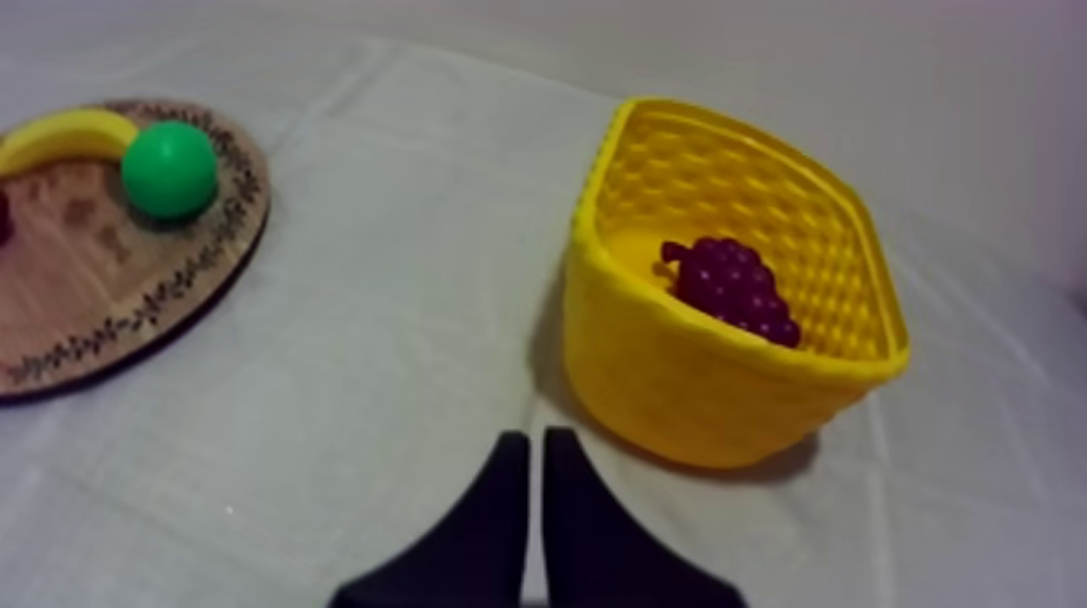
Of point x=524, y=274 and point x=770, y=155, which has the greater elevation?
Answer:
point x=770, y=155
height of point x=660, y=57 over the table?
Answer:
53 mm
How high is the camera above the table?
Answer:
265 mm
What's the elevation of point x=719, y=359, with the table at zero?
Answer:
93 mm
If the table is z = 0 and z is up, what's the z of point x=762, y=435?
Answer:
47 mm
